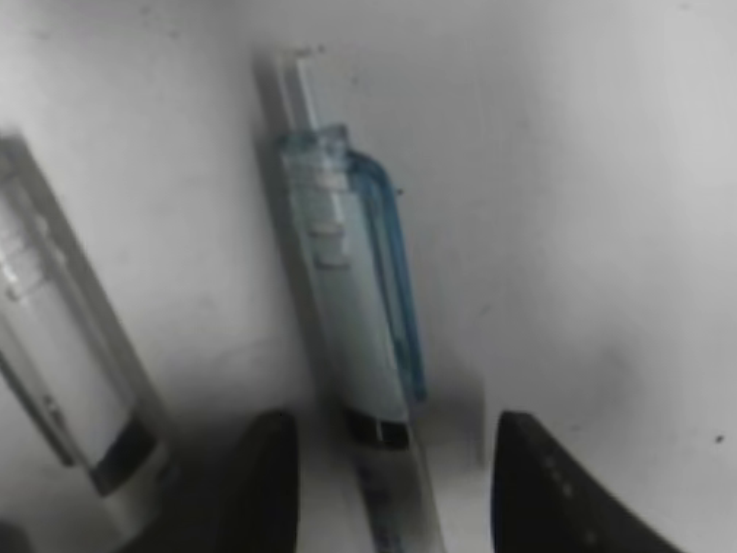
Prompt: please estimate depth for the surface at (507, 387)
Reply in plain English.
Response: The surface at (507, 387) sits about 13.4 cm away.

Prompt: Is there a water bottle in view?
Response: no

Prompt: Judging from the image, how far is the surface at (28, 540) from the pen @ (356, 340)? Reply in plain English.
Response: Roughly 6.6 cm.

